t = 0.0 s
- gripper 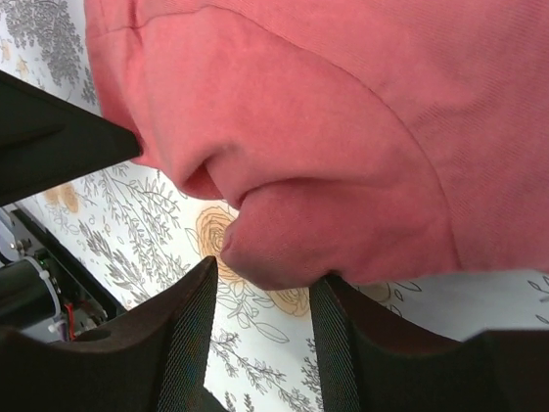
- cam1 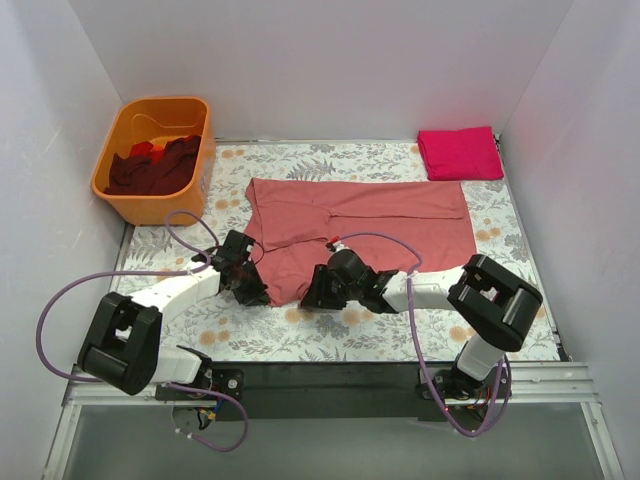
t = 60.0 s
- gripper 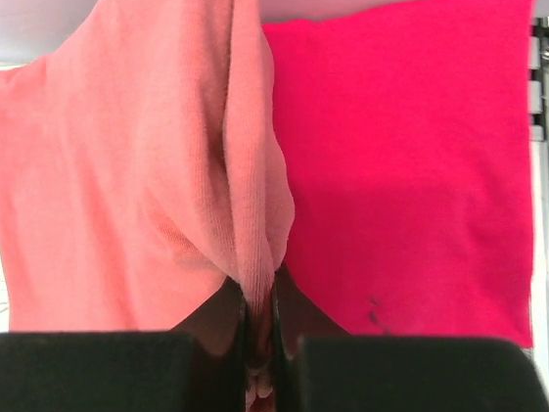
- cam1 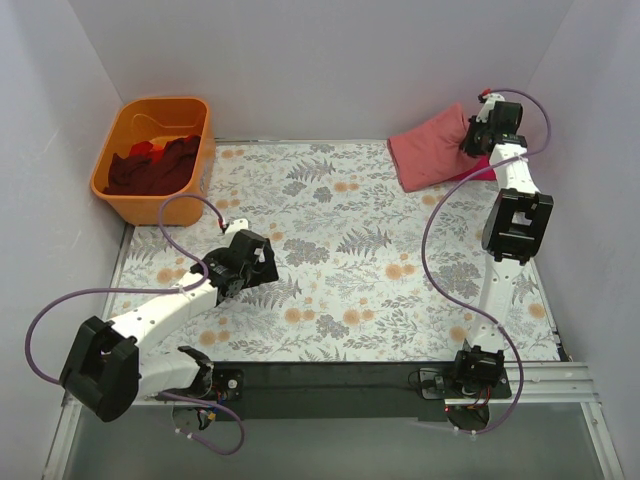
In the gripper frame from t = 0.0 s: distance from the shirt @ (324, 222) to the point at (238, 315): 10.1 cm.
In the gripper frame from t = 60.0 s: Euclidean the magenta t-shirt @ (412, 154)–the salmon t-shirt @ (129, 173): 14.6 cm.
